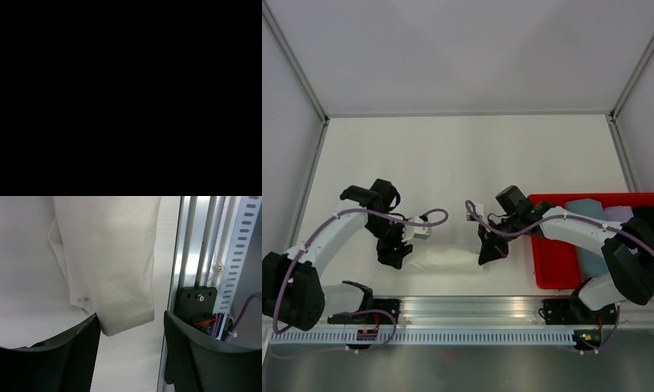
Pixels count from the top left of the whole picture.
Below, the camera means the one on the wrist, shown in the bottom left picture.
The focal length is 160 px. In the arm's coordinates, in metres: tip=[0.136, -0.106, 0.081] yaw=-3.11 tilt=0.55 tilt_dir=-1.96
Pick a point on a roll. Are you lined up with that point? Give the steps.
Roll: at (111, 257)
Going straight down, the gripper lands at: (131, 314)
Offset right in the image ~ -0.017 m
Offset up in the image ~ 0.055 m
Image right, in the arm's axes = (cos(yaw), sin(yaw)) = (cos(-3.11), sin(-3.11)) = (-1.000, -0.032)
Image up, in the arm's axes = (-sin(yaw), cos(yaw)) = (0.032, -1.000)
Move = offset right * image right + offset up * image up = -0.017 * (-1.000, -0.032) + 0.055 * (0.032, -1.000) = (0.019, -0.054) m
New position = tip + move = (0.136, -0.106) + (0.019, -0.054) = (0.155, -0.160) m
Length of the move = sqrt(0.019**2 + (-0.054)**2) = 0.057 m
Lined up (within 0.02 m)? 0.057 >= 0.02, so no
